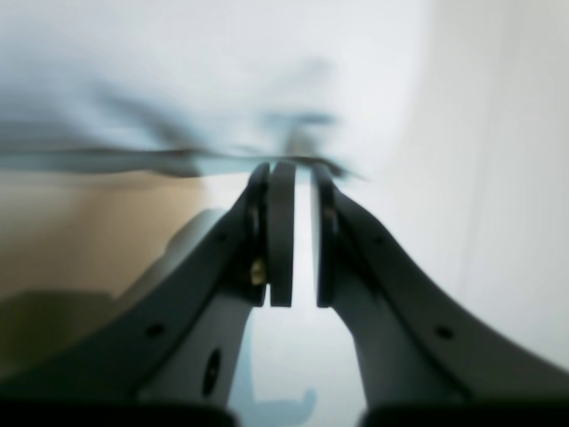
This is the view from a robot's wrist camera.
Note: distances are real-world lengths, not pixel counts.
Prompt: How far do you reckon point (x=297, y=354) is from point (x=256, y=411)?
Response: It comes to 33 mm.

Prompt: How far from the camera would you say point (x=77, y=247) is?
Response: It's roughly 139 mm from the lens.

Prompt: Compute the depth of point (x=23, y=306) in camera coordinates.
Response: Approximately 131 mm.

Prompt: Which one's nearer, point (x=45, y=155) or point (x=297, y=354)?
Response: Point (x=45, y=155) is in front.

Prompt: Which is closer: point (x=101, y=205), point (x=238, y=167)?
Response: Point (x=101, y=205) is nearer the lens.

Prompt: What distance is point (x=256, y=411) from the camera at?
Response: 163 mm from the camera.

